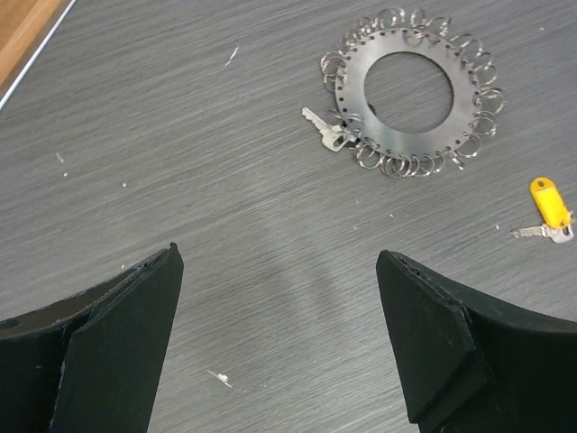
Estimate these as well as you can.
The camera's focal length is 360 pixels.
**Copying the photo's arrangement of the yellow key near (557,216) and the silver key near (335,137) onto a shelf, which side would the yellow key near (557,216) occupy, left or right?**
right

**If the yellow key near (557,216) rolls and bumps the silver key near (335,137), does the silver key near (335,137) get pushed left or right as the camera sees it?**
left

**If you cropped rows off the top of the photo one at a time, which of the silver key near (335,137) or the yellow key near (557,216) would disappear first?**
the silver key

